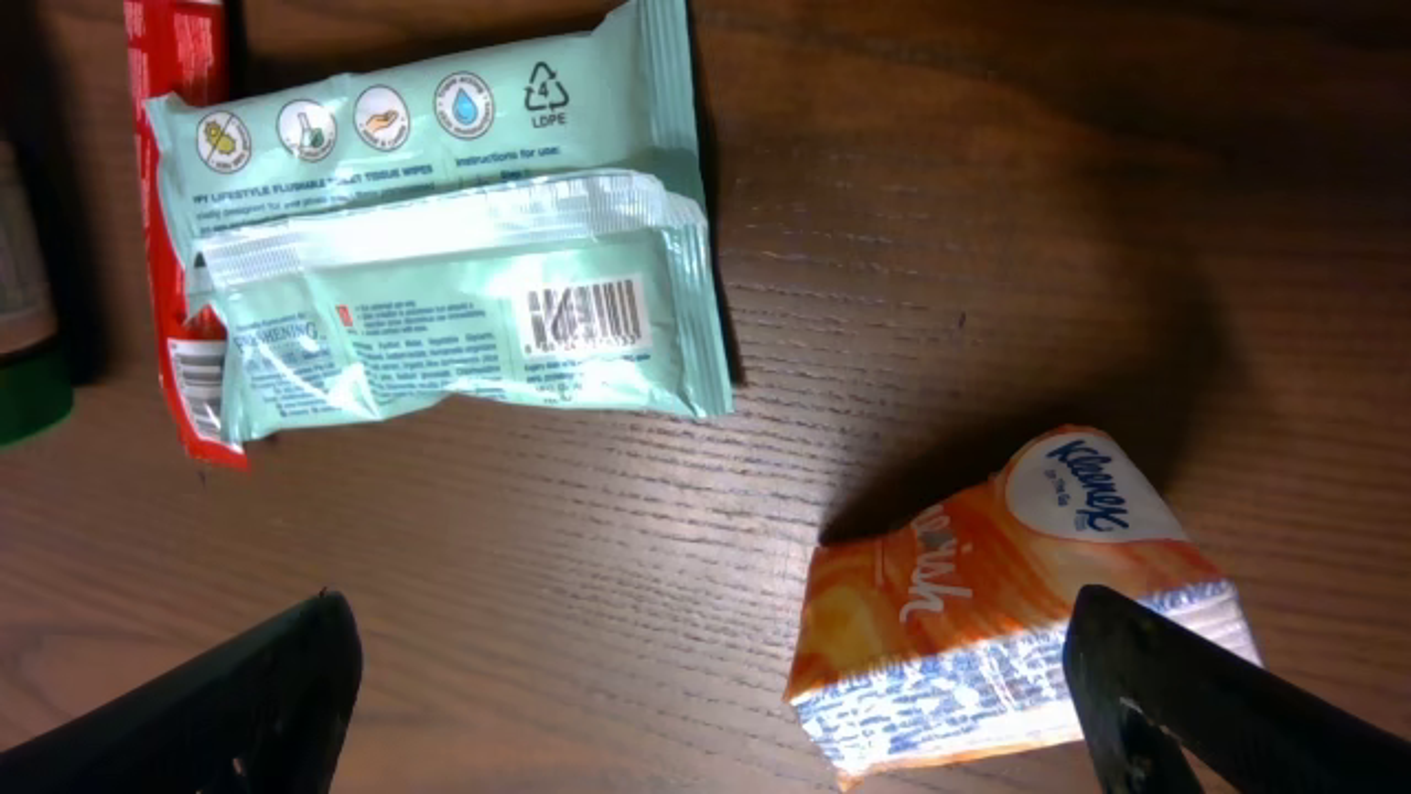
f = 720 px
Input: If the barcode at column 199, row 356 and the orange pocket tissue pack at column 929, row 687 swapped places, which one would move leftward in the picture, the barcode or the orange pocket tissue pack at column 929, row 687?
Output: The orange pocket tissue pack
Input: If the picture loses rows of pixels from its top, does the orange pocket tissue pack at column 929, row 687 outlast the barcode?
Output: Yes
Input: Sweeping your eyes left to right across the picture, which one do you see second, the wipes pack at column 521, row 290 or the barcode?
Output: The wipes pack
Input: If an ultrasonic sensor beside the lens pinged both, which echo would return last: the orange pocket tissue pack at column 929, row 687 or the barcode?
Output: The barcode
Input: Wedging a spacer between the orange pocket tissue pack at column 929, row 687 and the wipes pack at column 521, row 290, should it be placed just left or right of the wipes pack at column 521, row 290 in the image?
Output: Right
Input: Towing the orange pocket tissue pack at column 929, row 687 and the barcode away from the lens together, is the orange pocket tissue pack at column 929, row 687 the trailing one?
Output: Yes
